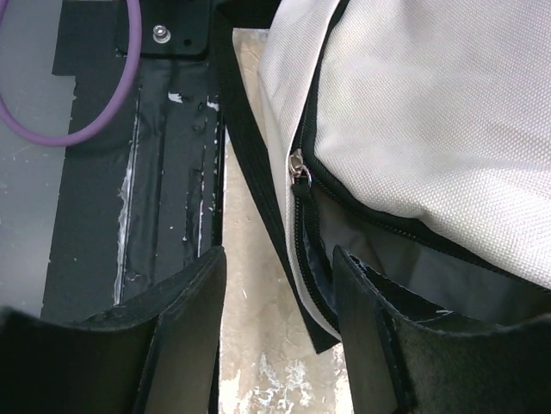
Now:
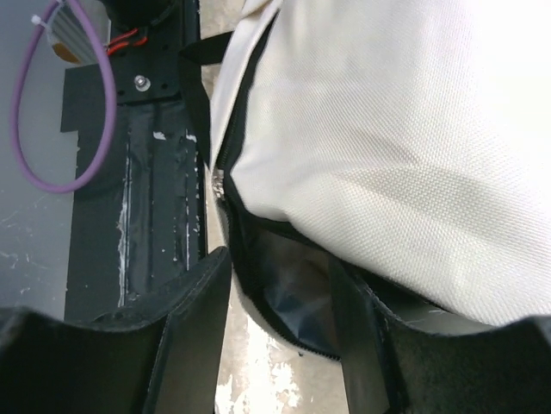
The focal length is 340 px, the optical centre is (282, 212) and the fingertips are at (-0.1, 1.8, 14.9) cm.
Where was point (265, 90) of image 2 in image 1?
[342, 66]
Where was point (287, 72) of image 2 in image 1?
[371, 50]
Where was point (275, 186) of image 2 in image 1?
[401, 177]
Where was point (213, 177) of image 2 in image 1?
[289, 155]
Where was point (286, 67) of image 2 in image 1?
[370, 44]
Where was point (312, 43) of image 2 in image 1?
[409, 21]
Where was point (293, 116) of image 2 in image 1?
[387, 100]
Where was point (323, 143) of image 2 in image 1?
[446, 134]
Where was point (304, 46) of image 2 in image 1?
[397, 23]
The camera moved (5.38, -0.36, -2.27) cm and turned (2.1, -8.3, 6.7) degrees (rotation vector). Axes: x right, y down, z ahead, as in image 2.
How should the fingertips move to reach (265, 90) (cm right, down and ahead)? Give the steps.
Match in image 1: (342, 66)
Lens distortion: small
Corrected for the turn = (342, 66) rotated by (-2.1, 8.3, -6.7) degrees = (376, 67)
Parallax in x = 376 - 265 = 111 px
Pixels from centre = 376 - 282 = 94 px
Depth = (focal length * move right - pixels from centre * move ahead) / parallax = (340 * 5.38 - 94 * (-2.27)) / 111 = (1829.2 - (-213.38)) / 111 = 2042.58 / 111 = 18.4 cm
Right of the camera = (x - centre x) * depth / focal length = (265 - 282) * 18.4 / 340 = -0.9 cm
Down from the camera = (y - centre y) * depth / focal length = (90 - 212) * 18.4 / 340 = -6.6 cm
From the fingertips = (right, down, depth) - fingertips = (-0.9, -6.6, 18.4) - (-0.1, 1.8, 14.9) = (-0.8, -8.4, 3.5) cm
Between the fingers? no
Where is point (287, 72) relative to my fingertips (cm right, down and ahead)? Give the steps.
Match in image 1: (371, 50)
Lens distortion: small
Corrected for the turn = (371, 50) rotated by (-2.1, 8.3, -6.7) degrees = (404, 46)
Parallax in x = 404 - 287 = 117 px
Pixels from centre = 404 - 282 = 122 px
Depth = (focal length * move right - pixels from centre * move ahead) / parallax = (340 * 5.38 - 122 * (-2.27)) / 117 = (1829.2 - (-276.94)) / 117 = 2106.14 / 117 = 18.0 cm
Right of the camera = (x - centre x) * depth / focal length = (287 - 282) * 18.0 / 340 = 0.3 cm
Down from the camera = (y - centre y) * depth / focal length = (72 - 212) * 18.0 / 340 = -7.4 cm
From the fingertips = (right, down, depth) - fingertips = (0.3, -7.4, 18.0) - (-0.1, 1.8, 14.9) = (0.4, -9.2, 3.1) cm
Between the fingers? no
